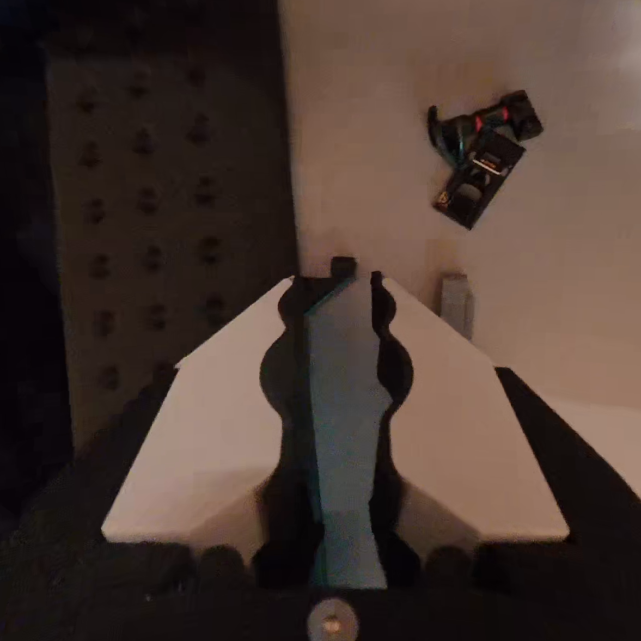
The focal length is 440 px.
The surface at (118, 445) appears at a camera distance of 7.7 centimeters.
A string stretched from the surface at (139, 537) to the surface at (480, 264) would measure 13.3 centimeters.
The surface at (345, 418) is at a depth of 16.5 centimeters.
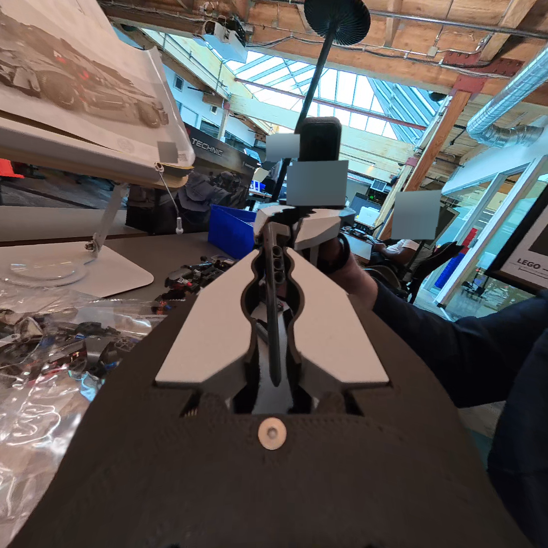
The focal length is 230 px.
The surface at (535, 410) appears at a camera distance of 24.4 centimeters.
A string stretched from the surface at (28, 151) to the surface at (276, 489) would measure 32.2 centimeters.
The surface at (276, 489) is at a depth of 4.2 centimeters.
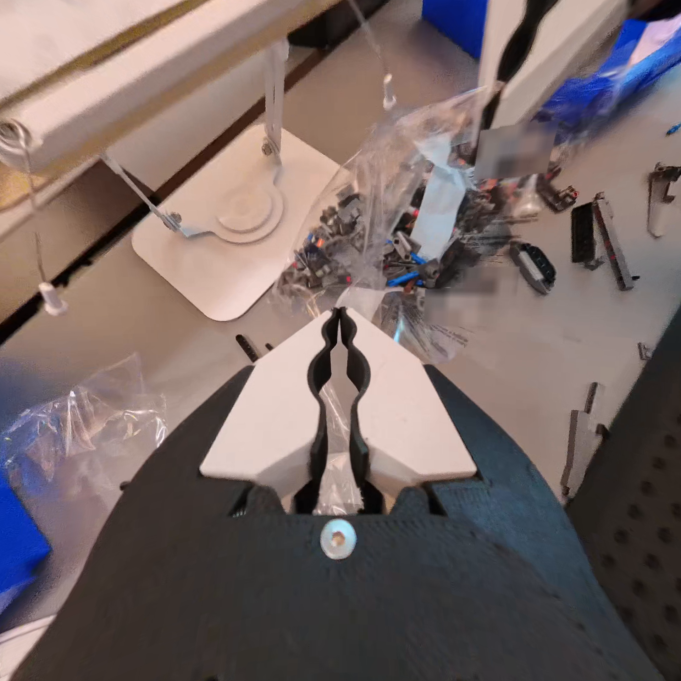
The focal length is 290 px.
The surface at (644, 311) appears at a camera distance of 27.5 centimeters.
A string stretched from the surface at (346, 235) to the surface at (46, 110) would measure 15.0 centimeters.
The surface at (46, 110) is at a depth of 12.7 centimeters.
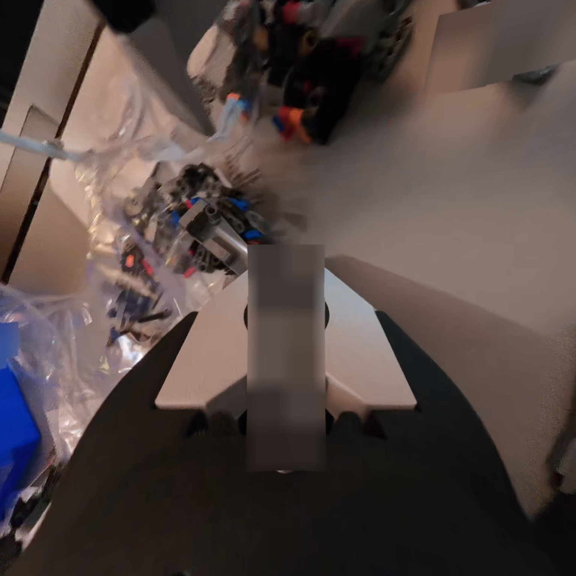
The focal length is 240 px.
The surface at (114, 124) appears at a camera distance of 22.9 centimeters.
A string stretched from the surface at (56, 295) to the surface at (114, 124) would measure 19.7 centimeters.
The surface at (351, 97) is at a depth of 14.9 centimeters.
